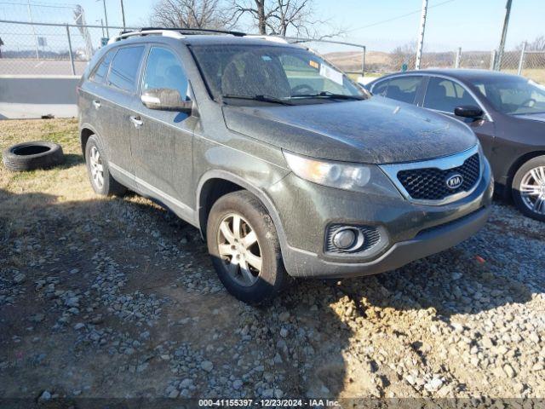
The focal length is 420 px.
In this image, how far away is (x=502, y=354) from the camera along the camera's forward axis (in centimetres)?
269

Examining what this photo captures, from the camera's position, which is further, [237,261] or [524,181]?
[524,181]

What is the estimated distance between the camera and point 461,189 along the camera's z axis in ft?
9.38

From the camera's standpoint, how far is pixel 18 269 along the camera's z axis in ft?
12.0

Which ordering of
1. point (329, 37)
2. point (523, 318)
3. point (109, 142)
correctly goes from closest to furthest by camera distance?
1. point (523, 318)
2. point (109, 142)
3. point (329, 37)

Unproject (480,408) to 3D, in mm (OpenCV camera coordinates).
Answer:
(1138, 1115, 2320)

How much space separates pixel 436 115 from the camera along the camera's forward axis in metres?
3.54

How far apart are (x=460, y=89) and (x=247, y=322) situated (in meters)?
4.35

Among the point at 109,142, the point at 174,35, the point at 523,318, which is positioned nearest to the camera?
the point at 523,318

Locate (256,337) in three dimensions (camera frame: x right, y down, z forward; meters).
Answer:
(-0.10, 0.88, 2.82)

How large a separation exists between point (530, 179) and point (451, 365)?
3158mm

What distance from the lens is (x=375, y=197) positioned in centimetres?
247

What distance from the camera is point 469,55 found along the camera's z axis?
16578mm

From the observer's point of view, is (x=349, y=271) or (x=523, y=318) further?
(x=523, y=318)

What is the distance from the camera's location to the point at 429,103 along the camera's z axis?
5.86 m

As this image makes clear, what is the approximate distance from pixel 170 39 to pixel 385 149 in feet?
7.31

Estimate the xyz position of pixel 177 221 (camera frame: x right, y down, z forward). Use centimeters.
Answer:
(-103, 19, 462)

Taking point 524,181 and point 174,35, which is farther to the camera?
point 524,181

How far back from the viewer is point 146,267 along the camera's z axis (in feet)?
12.2

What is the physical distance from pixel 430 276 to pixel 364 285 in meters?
0.61

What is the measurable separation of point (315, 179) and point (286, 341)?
1.11 metres

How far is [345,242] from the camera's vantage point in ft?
8.20

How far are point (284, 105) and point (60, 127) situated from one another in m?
7.99
